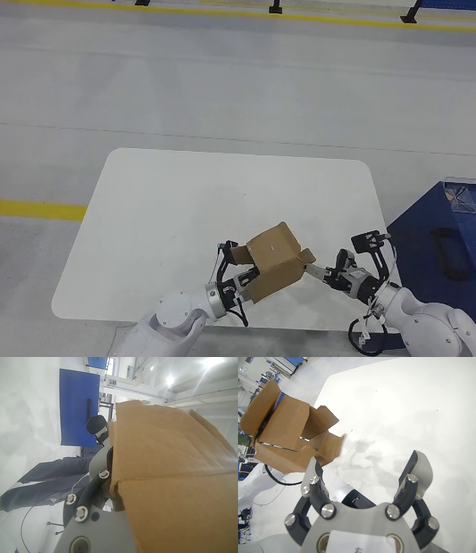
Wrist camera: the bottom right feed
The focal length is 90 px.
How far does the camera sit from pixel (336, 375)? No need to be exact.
About 25 inches from the camera.
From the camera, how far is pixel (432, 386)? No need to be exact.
About 11 inches.
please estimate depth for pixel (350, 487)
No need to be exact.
Depth: 29 inches.
